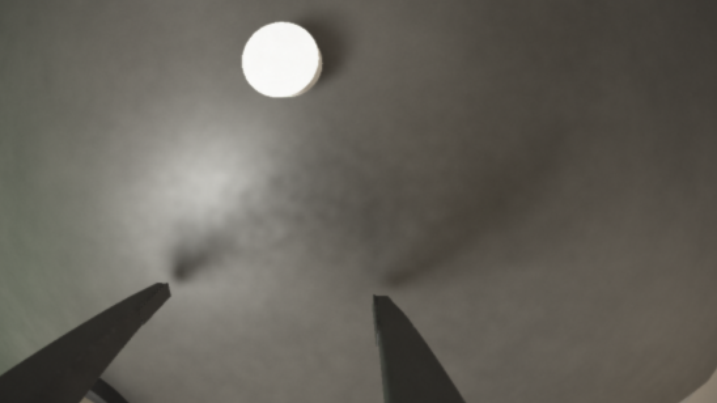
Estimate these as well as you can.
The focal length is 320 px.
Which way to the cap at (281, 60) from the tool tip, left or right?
For alignment with the cap at (281, 60), the direction of travel is right.
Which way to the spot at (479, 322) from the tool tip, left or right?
For alignment with the spot at (479, 322), the direction of travel is right.
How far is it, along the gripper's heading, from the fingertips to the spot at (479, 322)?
Projected onto the approach axis, the distance from the fingertips to the spot at (479, 322) comes to 0.5 in.
